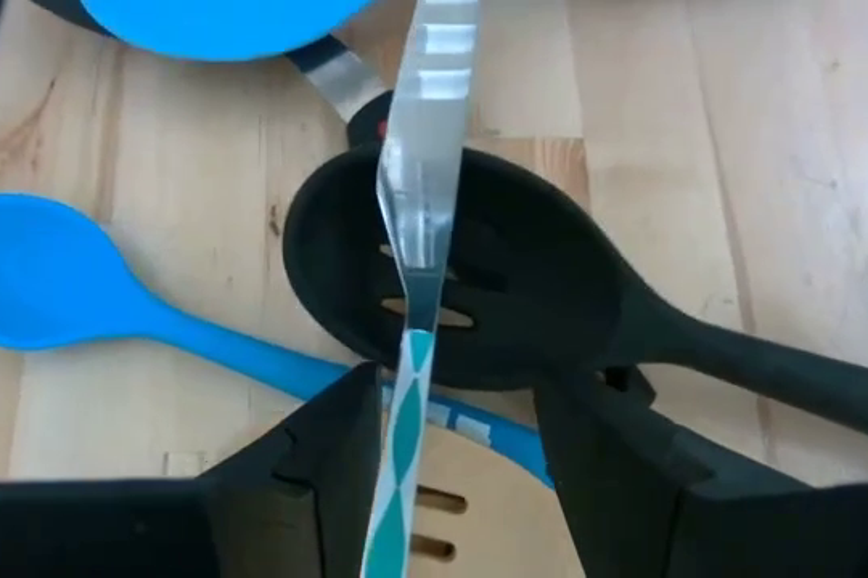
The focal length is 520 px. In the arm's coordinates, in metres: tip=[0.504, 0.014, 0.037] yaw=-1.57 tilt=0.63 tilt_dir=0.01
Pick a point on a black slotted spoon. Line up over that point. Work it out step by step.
Black slotted spoon: pixel (460, 297)
Going straight down, the gripper lands at: (457, 395)
Offset right in the image ≈ 0.001 m
Offset up in the image ≈ 0.025 m
Image right, in the arm's axes = (cos(yaw), sin(yaw)) = (cos(-1.57), sin(-1.57)) = (0.001, -1.000)
Image up, in the arm's axes = (-sin(yaw), cos(yaw)) = (1.000, 0.001)
Move = offset right × image right + offset up × image up = 0.001 × (0.001, -1.000) + 0.025 × (1.000, 0.001) = (0.025, -0.001) m
New position = tip + move = (0.504, 0.014) + (0.025, -0.001) = (0.529, 0.013) m
Distance to move = √(0.025² + (-0.001)²) = 0.025 m
Lined up before moving (within 0.02 m)? 0.025 ≥ 0.02, so no
